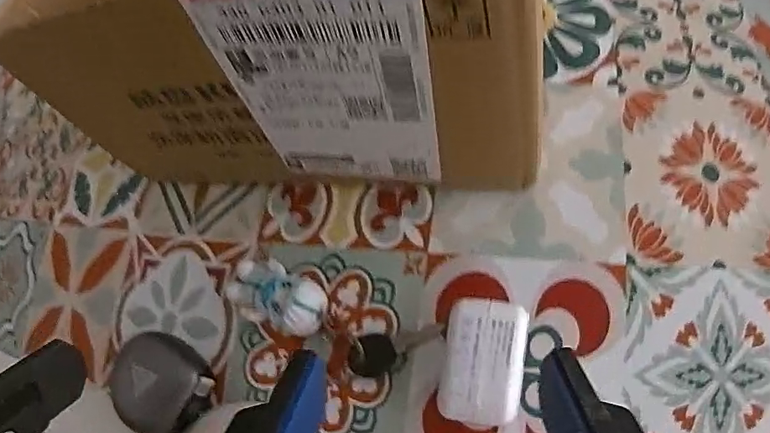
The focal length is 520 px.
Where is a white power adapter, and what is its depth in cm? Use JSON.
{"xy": [485, 332], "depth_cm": 17.7}
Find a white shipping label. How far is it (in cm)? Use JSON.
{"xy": [321, 52], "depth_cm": 15.8}
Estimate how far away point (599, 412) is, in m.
0.091
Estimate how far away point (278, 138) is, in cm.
21.5
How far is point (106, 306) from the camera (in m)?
0.265
